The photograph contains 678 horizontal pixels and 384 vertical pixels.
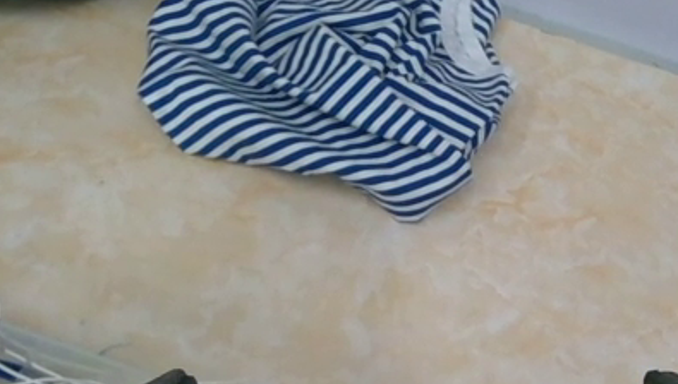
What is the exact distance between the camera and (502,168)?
49.5 centimetres

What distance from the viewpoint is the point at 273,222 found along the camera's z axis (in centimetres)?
45.9

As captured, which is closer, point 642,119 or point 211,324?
point 211,324

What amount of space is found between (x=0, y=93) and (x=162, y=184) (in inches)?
4.68

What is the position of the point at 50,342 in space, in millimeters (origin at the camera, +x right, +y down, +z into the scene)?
(-148, 79, 400)

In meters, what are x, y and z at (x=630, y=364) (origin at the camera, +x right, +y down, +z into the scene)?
(0.175, 0.103, 0.420)

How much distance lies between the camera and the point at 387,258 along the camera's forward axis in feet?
1.48

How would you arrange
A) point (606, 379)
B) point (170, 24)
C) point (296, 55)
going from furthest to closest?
point (170, 24) > point (296, 55) > point (606, 379)

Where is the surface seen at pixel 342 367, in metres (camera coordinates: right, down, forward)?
(0.002, 0.098, 0.408)

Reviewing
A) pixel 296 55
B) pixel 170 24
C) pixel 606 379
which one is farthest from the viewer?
pixel 170 24

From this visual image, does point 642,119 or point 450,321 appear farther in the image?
point 642,119

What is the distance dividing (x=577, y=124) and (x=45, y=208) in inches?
13.77

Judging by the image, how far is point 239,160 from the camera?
47.4 centimetres

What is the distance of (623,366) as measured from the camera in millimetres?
419

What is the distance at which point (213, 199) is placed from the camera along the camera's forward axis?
1.527ft

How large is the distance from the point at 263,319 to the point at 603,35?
0.36 metres

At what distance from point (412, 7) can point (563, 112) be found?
0.425 ft

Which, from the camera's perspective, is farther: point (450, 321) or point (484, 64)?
point (484, 64)

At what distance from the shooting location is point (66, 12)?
0.54m

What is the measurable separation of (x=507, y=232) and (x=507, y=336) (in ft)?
0.24

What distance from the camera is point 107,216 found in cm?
45.3

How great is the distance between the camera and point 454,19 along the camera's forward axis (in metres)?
0.54

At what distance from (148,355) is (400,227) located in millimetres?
165
